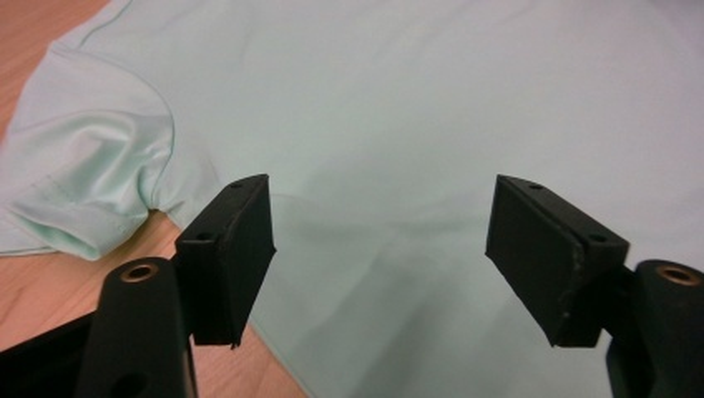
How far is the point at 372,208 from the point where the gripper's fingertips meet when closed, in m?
0.044

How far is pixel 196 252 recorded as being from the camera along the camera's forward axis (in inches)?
2.83

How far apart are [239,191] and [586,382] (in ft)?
0.415

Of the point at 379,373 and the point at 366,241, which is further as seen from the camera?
the point at 366,241

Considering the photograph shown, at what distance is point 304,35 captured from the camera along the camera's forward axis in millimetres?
212

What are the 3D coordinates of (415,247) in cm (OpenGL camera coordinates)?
(2.6, -2.0, -14.5)

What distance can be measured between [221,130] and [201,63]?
0.054 metres

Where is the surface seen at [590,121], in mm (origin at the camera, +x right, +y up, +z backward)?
(111, 36, -167)

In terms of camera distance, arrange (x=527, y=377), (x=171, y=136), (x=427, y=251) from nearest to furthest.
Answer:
1. (x=527, y=377)
2. (x=427, y=251)
3. (x=171, y=136)

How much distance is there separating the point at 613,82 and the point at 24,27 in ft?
1.169

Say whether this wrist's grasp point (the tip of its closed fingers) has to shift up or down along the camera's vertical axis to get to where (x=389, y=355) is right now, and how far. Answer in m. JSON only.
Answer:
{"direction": "down", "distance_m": 0.053}

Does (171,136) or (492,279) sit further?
(171,136)

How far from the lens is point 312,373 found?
126mm

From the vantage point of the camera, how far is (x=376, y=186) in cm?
16.0

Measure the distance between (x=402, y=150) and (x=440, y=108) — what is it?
1.23 inches

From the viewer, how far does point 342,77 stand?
0.633 ft

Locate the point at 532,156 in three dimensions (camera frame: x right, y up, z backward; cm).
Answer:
(8.0, 1.9, -16.0)

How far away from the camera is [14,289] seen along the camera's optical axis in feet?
0.492

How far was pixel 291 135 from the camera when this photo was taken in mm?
177

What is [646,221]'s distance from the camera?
0.143m

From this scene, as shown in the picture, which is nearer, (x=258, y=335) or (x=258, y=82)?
(x=258, y=335)

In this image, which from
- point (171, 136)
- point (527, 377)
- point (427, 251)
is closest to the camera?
point (527, 377)

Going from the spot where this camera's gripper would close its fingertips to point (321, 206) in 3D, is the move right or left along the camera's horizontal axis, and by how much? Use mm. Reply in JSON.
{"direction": "left", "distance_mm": 23}

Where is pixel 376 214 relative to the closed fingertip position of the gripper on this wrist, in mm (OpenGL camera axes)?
(0, -5, -42)

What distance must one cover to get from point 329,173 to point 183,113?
0.293 ft

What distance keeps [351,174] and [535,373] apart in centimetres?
10.3

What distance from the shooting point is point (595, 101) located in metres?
0.172
